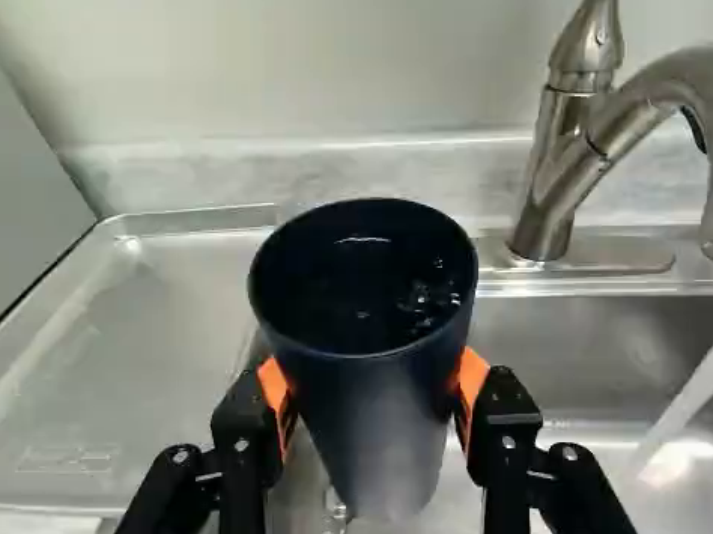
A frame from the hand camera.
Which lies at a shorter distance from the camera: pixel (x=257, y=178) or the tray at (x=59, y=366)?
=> tray at (x=59, y=366)
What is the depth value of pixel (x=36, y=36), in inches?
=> 14.7
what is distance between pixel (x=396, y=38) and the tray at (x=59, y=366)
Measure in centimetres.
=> 41.9
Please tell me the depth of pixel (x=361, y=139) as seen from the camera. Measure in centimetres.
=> 39.6
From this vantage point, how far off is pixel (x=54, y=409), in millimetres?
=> 279
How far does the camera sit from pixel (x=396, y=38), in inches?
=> 13.6
